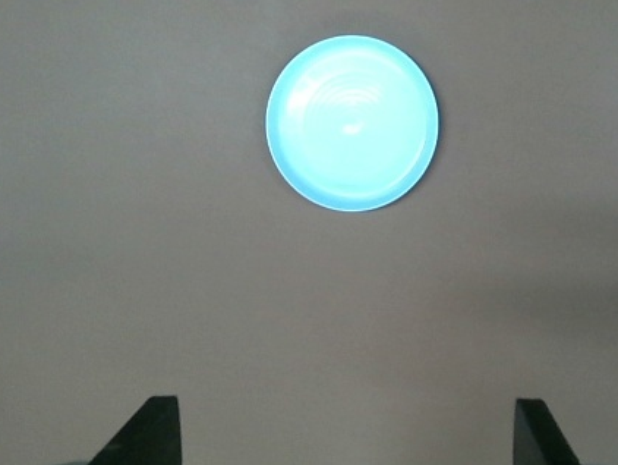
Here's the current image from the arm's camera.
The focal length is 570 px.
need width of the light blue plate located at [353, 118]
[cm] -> 18.4
